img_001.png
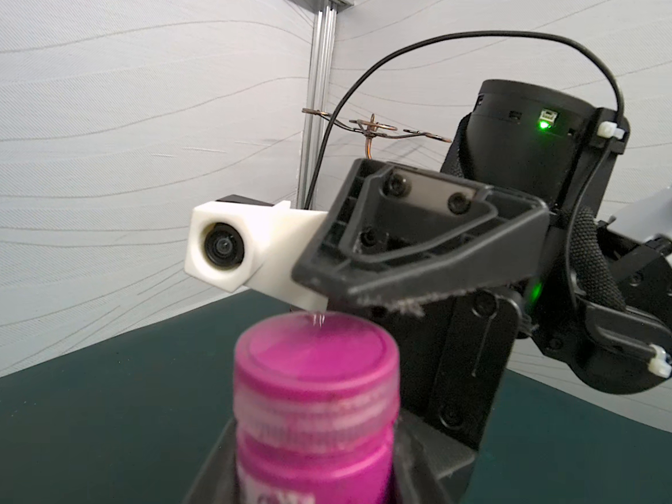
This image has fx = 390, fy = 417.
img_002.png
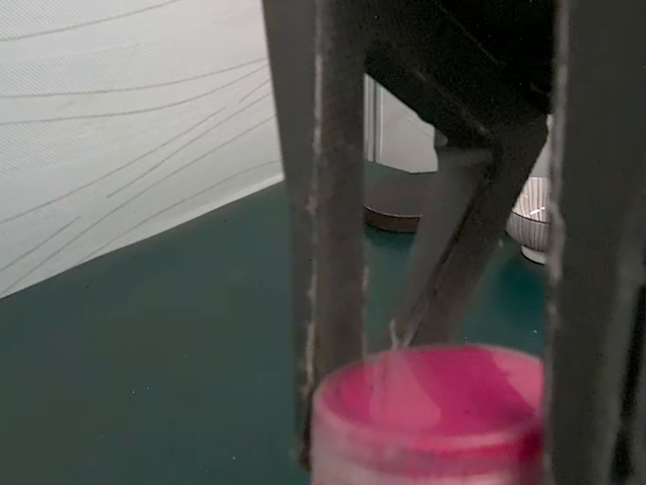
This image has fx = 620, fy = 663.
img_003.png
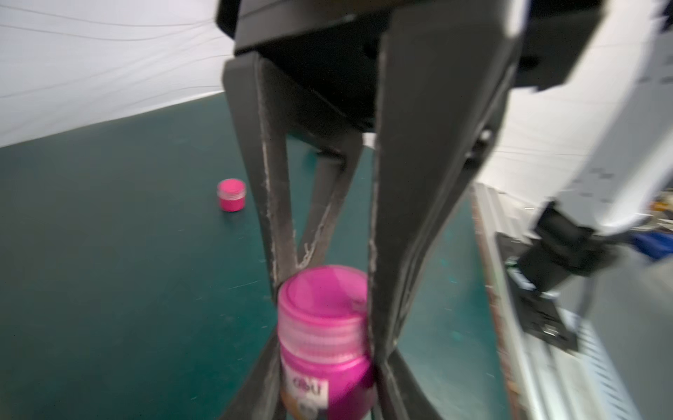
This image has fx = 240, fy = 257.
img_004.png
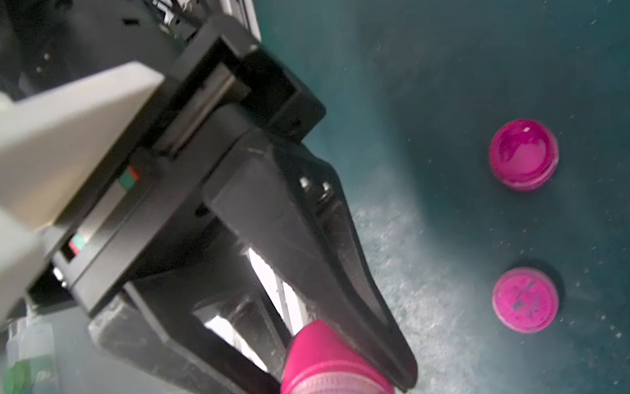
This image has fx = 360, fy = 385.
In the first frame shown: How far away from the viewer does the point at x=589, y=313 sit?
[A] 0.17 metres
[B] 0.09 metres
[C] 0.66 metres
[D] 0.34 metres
[A]
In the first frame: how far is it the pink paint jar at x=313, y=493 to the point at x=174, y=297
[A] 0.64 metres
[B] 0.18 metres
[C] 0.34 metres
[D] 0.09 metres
[A]
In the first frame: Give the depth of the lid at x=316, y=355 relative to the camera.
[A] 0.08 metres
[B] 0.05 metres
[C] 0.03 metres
[A]
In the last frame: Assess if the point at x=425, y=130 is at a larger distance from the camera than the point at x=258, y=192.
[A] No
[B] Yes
[B]
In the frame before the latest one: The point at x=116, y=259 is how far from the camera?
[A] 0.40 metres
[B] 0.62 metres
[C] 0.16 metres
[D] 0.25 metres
[D]
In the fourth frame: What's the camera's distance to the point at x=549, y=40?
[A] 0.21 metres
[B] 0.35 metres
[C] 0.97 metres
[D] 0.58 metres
[A]
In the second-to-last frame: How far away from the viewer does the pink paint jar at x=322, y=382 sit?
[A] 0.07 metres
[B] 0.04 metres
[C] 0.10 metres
[A]
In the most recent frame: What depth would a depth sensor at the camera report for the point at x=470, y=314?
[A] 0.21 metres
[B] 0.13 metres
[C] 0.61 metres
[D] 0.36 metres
[A]
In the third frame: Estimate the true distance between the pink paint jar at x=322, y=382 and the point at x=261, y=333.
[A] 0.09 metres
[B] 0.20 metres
[B]
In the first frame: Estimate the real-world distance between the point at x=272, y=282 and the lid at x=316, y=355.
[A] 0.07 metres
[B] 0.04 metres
[A]
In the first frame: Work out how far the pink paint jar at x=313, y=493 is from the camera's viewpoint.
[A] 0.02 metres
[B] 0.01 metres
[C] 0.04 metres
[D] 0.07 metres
[D]
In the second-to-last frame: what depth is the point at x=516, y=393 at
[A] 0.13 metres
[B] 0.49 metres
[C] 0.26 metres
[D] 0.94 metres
[C]
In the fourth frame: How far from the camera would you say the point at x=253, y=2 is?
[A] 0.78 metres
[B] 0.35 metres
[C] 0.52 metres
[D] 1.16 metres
[B]
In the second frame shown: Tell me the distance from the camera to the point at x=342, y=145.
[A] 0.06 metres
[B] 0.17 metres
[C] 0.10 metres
[C]
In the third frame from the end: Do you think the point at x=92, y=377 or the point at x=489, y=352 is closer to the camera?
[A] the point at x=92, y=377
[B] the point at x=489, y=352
[B]
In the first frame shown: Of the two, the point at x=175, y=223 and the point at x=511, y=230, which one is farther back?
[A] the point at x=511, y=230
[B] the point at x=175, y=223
[B]
